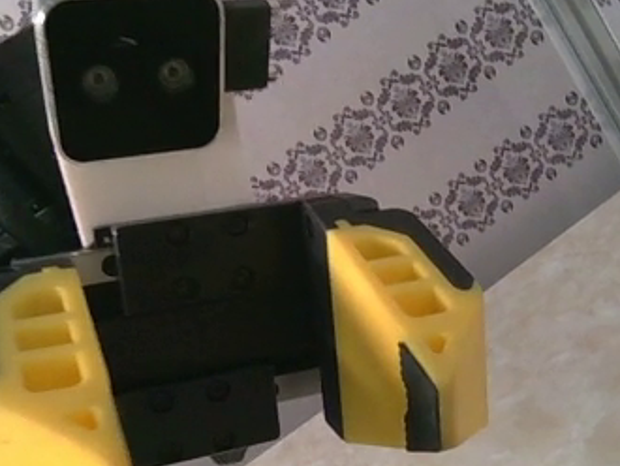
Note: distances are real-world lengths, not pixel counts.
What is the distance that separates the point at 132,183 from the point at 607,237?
62.9 centimetres

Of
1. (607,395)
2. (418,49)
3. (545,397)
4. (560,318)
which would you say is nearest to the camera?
(607,395)

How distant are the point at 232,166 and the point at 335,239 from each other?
0.039 m

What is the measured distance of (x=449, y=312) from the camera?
6.29 inches

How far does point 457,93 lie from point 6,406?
2.346 ft

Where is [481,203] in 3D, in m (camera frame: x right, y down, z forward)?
(0.187, -0.031, 0.822)

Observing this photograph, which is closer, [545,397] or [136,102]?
[136,102]

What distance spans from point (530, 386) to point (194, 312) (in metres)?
0.478

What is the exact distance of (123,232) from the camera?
0.616ft

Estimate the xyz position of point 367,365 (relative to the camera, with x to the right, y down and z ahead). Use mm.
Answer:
(13, 31, 174)

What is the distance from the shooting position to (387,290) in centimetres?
16.6

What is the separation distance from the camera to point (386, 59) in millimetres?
768

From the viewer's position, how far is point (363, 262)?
176 millimetres

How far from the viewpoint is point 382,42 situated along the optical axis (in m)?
0.764

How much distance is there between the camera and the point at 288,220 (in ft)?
0.664

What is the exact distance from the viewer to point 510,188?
0.824m

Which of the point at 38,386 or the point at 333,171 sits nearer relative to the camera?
the point at 38,386

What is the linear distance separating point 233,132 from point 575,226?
0.654 m

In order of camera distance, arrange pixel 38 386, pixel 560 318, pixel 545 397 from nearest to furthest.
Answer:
pixel 38 386
pixel 545 397
pixel 560 318

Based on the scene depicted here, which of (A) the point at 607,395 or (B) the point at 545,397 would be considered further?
(B) the point at 545,397

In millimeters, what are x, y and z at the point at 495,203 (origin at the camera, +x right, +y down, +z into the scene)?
(201, -31, 825)

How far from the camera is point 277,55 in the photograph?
74.9cm

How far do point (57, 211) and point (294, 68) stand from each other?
533mm
